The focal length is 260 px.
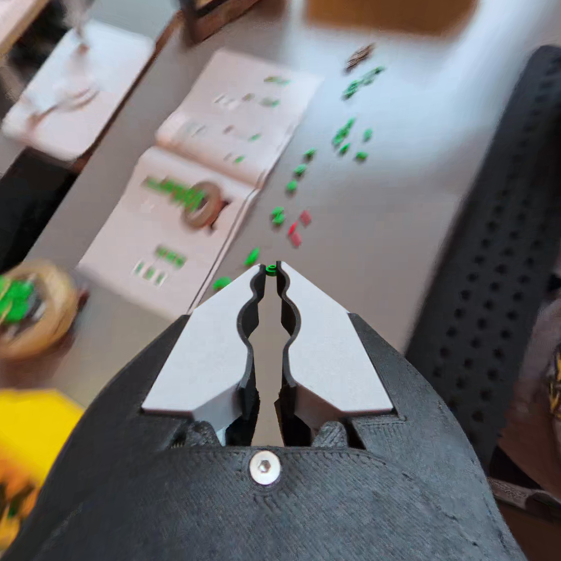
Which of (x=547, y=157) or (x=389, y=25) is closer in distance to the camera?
(x=547, y=157)

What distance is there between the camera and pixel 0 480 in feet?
0.903

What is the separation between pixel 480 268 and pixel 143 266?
0.393 m

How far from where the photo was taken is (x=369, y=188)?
33.5cm

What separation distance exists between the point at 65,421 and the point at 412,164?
0.500 m

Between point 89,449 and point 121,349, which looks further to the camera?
point 121,349

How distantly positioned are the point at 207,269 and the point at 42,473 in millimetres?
230

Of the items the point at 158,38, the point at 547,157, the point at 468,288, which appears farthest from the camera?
the point at 158,38

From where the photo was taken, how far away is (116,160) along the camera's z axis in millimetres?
373

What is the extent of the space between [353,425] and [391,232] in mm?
298

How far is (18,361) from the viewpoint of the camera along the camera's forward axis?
1.020 feet

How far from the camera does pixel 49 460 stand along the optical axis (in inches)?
7.92

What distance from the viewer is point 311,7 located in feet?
1.352

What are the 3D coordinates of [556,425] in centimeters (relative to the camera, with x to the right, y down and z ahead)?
(28.7, 15.1, 27.2)

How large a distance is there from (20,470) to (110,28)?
658mm

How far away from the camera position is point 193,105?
38.5cm

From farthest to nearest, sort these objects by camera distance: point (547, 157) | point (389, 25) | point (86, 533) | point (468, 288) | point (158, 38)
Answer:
point (158, 38) > point (389, 25) > point (547, 157) > point (468, 288) > point (86, 533)

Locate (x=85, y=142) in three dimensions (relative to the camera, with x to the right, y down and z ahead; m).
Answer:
(-0.291, -0.205, 0.381)

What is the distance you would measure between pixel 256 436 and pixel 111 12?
0.700 meters

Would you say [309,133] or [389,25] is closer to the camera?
[309,133]

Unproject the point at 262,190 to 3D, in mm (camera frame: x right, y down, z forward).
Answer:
(-25, -119, 345)

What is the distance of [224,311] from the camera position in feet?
0.317

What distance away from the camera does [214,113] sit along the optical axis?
14.91 inches
